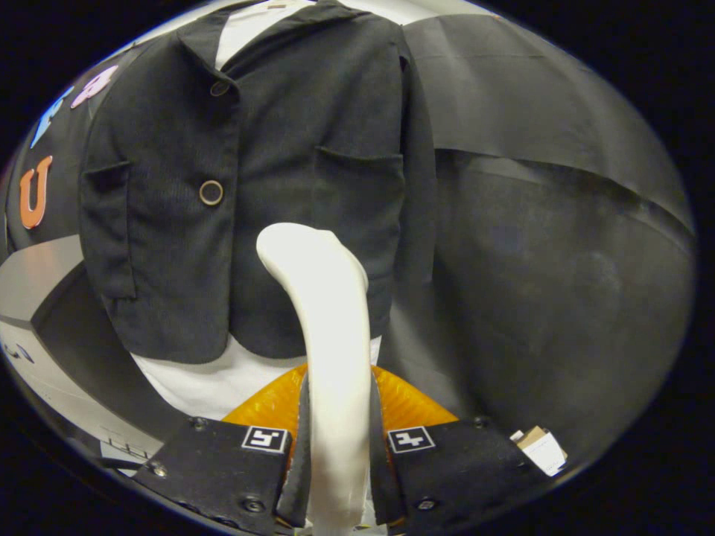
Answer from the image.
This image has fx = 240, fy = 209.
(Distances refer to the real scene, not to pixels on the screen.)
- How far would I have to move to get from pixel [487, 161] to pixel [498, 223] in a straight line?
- around 151 millimetres
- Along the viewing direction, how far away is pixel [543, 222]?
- around 323 millimetres
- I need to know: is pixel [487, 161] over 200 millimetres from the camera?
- yes
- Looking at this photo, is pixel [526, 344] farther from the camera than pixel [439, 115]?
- no
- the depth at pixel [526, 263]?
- around 370 millimetres
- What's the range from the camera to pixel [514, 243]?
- around 388 millimetres
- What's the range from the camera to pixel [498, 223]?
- around 410 millimetres
